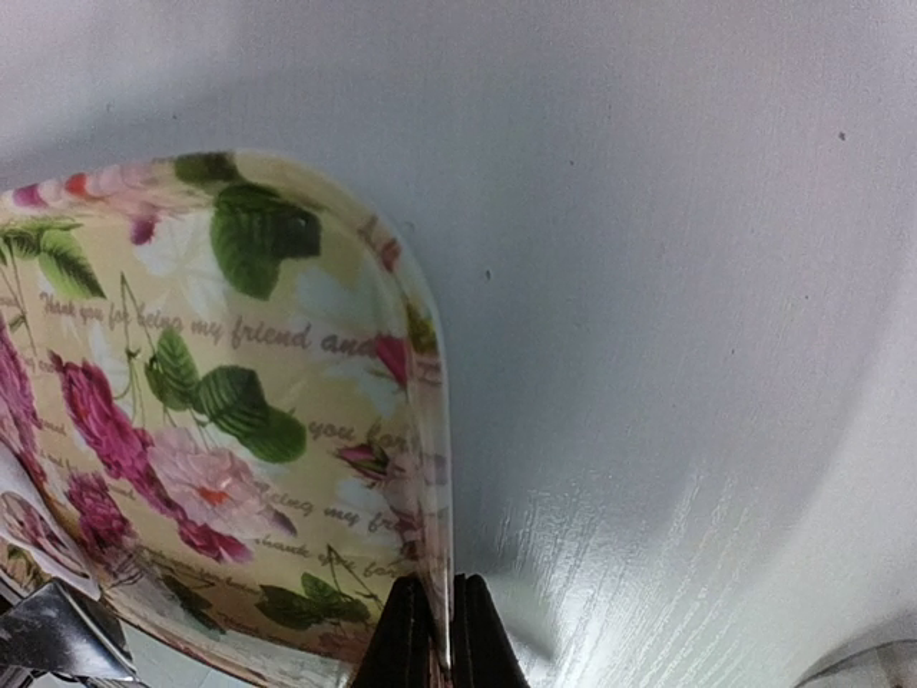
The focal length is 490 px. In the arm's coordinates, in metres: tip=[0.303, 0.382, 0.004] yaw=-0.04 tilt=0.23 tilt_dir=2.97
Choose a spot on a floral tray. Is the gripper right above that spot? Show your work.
Floral tray: pixel (224, 414)
Going straight down, the gripper lands at: (461, 584)
Gap right in the picture ≈ -0.044 m
Gap up in the picture ≈ 0.039 m
Picture right, in the arm's axes = (cos(yaw), sin(yaw)) = (cos(-0.04), sin(-0.04)) = (0.999, -0.040)
Picture up, in the arm's axes = (-sin(yaw), cos(yaw)) = (0.040, 0.999)
Move = gap right · picture right + gap up · picture up = -0.044 · (0.999, -0.040) + 0.039 · (0.040, 0.999) = (-0.042, 0.041) m
Target = tip + move = (0.303, 0.382) + (-0.042, 0.041) = (0.261, 0.423) m
Length of the move = √((-0.042)² + 0.041²) = 0.059 m
Lined up (within 0.02 m)? 0.059 ≥ 0.02, so no
